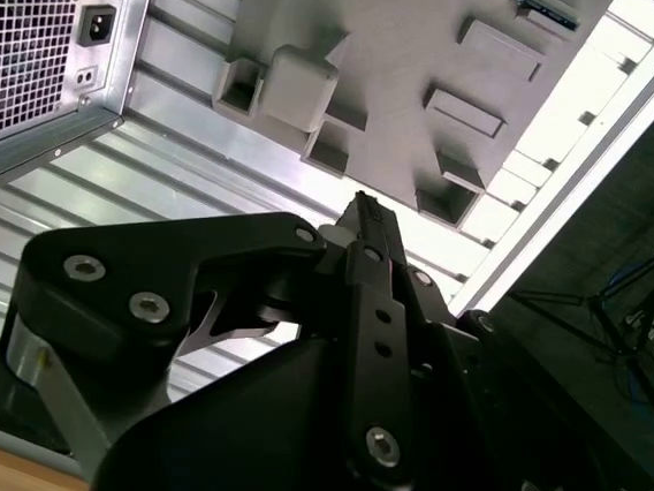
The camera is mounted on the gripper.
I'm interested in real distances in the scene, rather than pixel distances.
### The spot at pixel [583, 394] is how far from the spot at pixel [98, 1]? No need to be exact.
Approximately 1688 millimetres.

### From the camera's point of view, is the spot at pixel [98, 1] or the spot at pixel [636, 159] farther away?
I think the spot at pixel [636, 159].

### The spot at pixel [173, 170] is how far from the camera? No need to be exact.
Its depth is about 382 millimetres.

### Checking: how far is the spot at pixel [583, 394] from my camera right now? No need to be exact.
It's 1483 millimetres away.

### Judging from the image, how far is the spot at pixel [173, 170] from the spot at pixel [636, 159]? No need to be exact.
It comes to 1173 millimetres.

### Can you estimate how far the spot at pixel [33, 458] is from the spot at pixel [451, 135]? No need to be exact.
Roughly 958 millimetres in a straight line.

